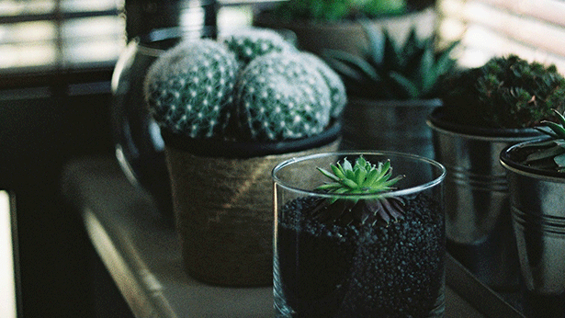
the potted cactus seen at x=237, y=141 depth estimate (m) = 0.87
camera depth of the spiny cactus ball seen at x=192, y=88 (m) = 0.88
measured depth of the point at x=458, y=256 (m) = 0.89
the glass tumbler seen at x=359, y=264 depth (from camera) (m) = 0.77
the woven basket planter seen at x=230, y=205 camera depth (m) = 0.88
